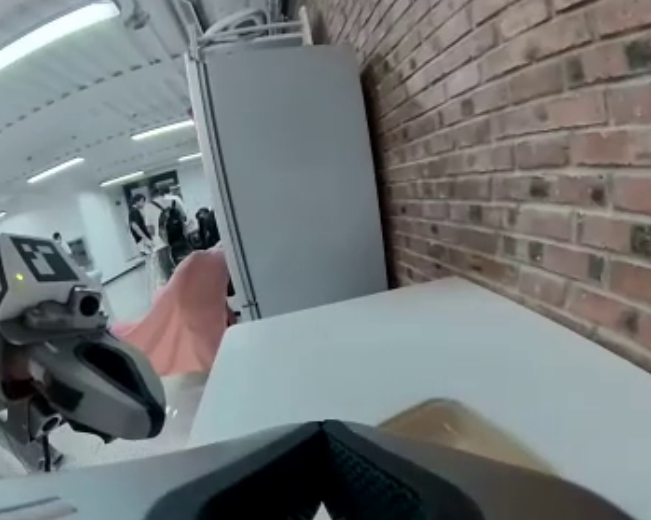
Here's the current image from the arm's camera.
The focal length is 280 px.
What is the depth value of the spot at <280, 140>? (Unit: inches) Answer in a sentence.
The z-distance from the camera to the spot at <280, 140> is 34.4 inches.

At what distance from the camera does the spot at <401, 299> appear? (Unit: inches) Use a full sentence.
The camera's distance to the spot at <401, 299> comes out to 24.7 inches.

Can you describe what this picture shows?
A gripper is over a white table with a tan object on it, beside a brick wall and a tall grey cabinet, with another robot arm, a pink cloth and some people to the left.

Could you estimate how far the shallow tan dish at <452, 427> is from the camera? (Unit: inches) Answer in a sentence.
The image puts the shallow tan dish at <452, 427> at a depth of 9.1 inches.

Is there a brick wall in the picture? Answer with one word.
Yes

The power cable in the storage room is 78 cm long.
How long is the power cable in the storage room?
The power cable in the storage room is 78 cm long.

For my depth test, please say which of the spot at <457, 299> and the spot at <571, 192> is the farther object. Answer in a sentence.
When the spot at <457, 299> and the spot at <571, 192> are compared by camera distance, the farther is the spot at <457, 299>.

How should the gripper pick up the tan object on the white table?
Grip it gently by its rim and lift it slowly, keeping it level.

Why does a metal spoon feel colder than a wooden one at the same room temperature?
Metal conducts heat away from your hand faster than wood does.

